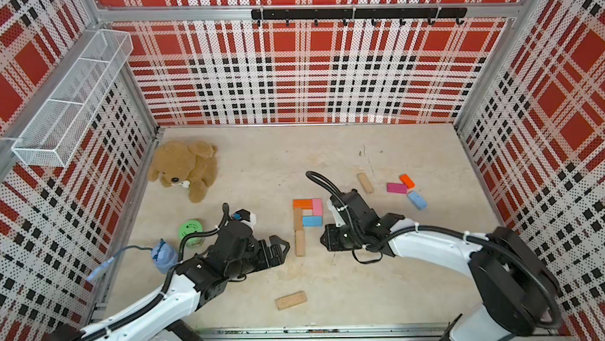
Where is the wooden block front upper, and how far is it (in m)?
(300, 234), 0.949 m
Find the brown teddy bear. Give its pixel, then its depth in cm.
(193, 166), 95.7 cm
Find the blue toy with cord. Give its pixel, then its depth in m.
(98, 270), 0.699 m
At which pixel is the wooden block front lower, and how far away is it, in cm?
(290, 299), 83.0 cm
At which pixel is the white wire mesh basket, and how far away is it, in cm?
(50, 137), 69.4 cm
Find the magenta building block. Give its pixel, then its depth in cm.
(390, 186), 105.8 cm
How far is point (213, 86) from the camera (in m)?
1.143
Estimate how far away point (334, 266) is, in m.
0.892
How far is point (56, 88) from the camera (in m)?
0.726
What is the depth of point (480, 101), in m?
1.133
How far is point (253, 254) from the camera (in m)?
0.734
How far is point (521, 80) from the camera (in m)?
0.942
